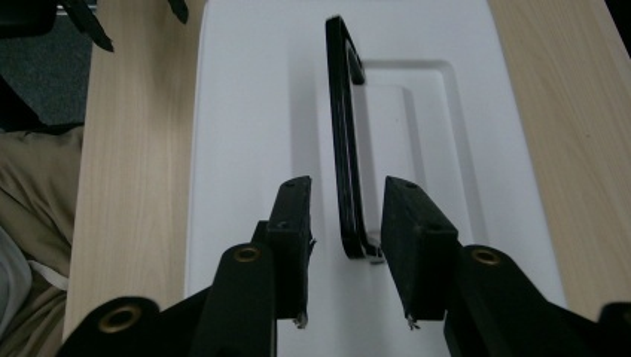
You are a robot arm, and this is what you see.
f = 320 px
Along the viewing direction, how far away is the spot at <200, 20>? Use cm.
35.9 centimetres, roughly.
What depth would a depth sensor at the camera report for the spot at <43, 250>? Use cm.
About 35.7 centimetres from the camera.
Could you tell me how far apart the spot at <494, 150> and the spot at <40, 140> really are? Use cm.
Approximately 48.1 centimetres.
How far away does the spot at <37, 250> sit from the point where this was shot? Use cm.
The camera is 35.6 centimetres from the spot at <37, 250>.
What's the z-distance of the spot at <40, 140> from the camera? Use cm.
Roughly 38.9 centimetres from the viewpoint.
